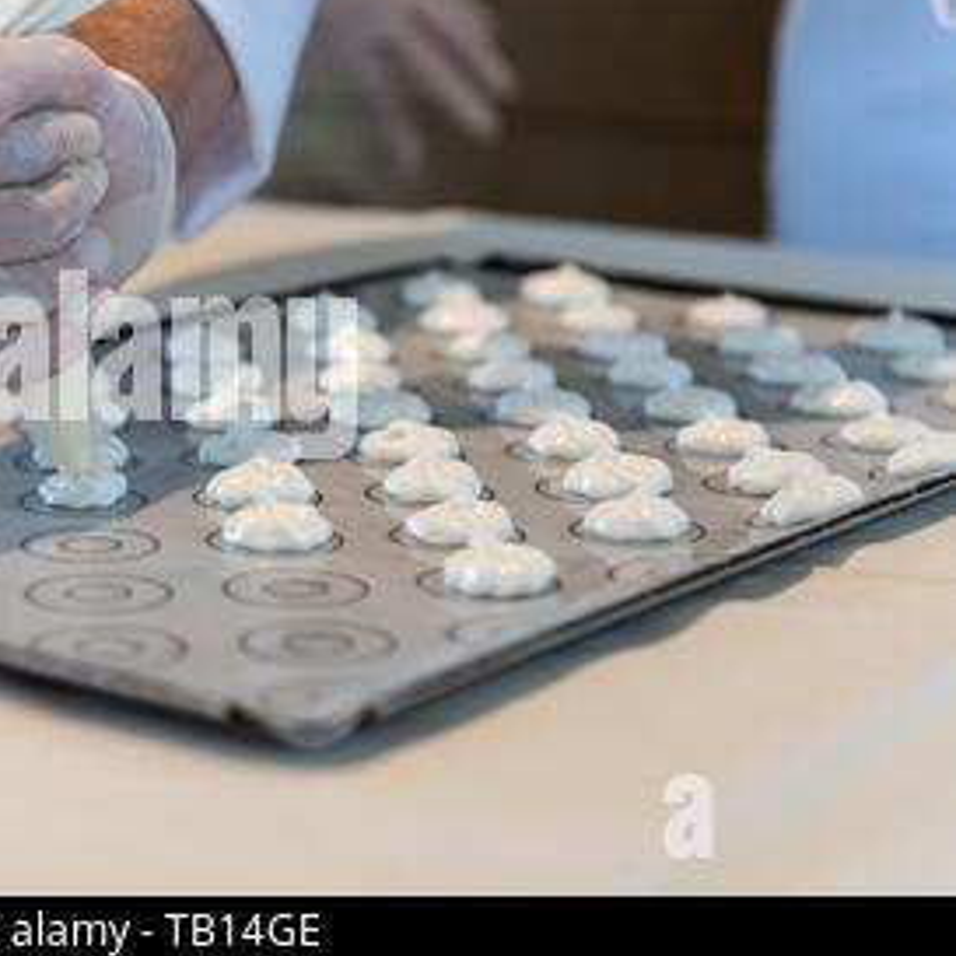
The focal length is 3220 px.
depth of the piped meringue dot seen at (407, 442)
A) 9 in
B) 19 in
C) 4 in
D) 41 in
D) 41 in

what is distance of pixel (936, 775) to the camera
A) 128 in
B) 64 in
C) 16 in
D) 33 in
D) 33 in

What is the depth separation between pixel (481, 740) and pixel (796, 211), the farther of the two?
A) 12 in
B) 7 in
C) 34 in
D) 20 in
C) 34 in

